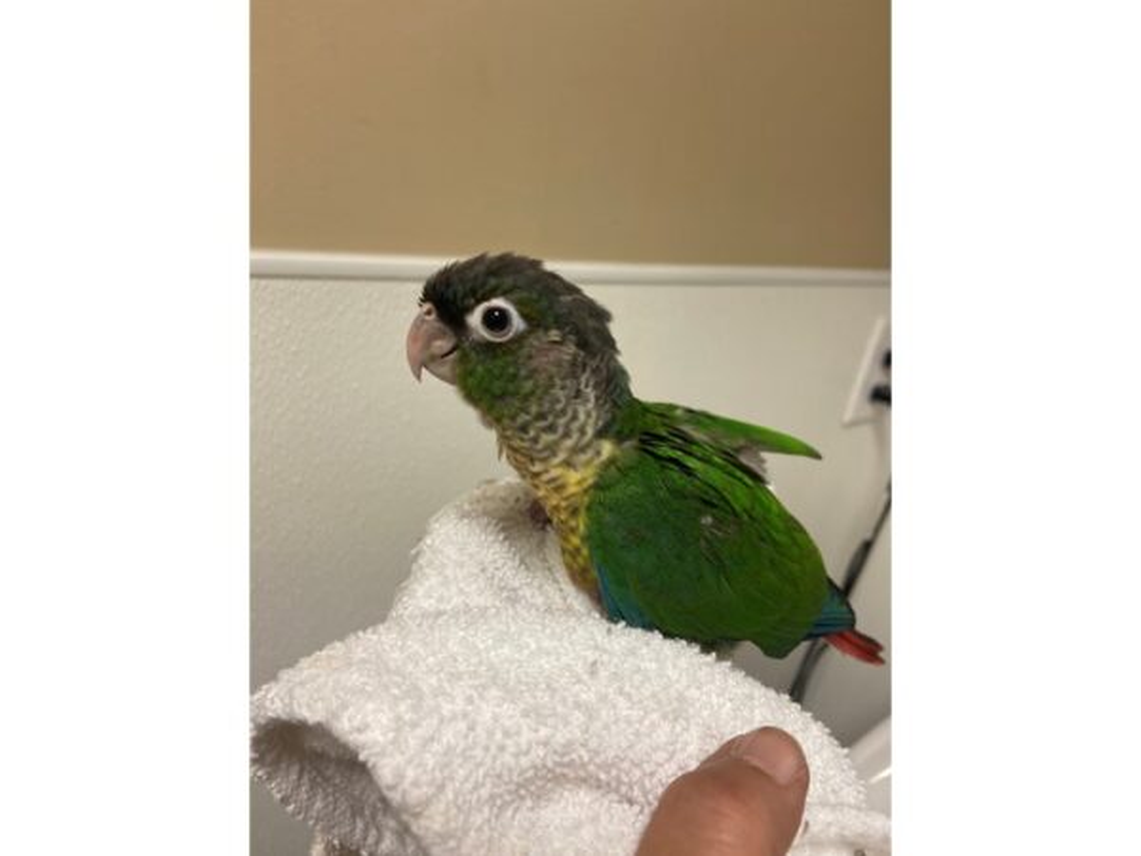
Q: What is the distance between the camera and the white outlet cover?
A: I'd estimate 92.3 centimetres.
